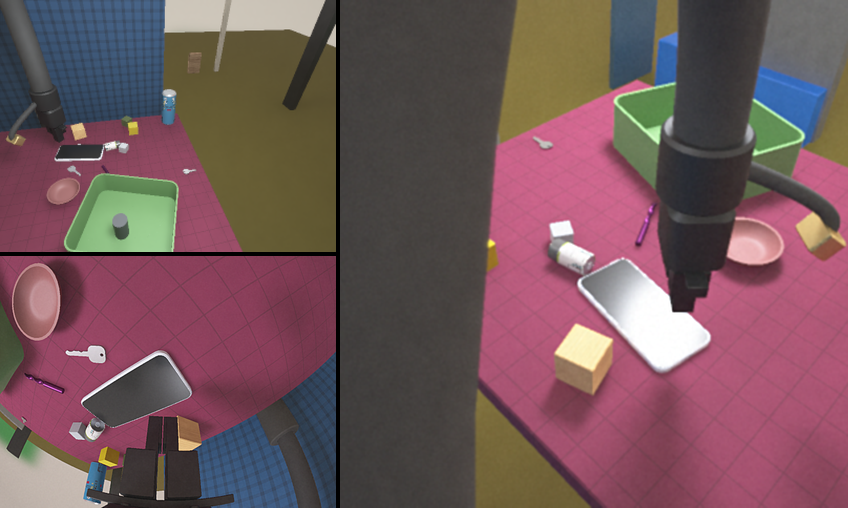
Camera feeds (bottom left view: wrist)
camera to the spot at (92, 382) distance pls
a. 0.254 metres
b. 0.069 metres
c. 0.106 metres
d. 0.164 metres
d
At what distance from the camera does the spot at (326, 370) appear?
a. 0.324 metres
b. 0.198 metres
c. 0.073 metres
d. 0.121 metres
a
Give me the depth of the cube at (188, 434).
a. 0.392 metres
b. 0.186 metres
b
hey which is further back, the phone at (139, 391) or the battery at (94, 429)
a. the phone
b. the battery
b
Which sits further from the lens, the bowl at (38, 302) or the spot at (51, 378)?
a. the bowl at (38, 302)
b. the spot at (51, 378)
b
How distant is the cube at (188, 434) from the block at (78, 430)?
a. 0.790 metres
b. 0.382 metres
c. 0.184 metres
c
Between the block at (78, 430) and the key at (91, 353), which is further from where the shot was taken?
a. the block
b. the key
a
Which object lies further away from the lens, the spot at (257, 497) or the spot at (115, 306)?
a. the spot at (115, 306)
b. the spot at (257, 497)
b
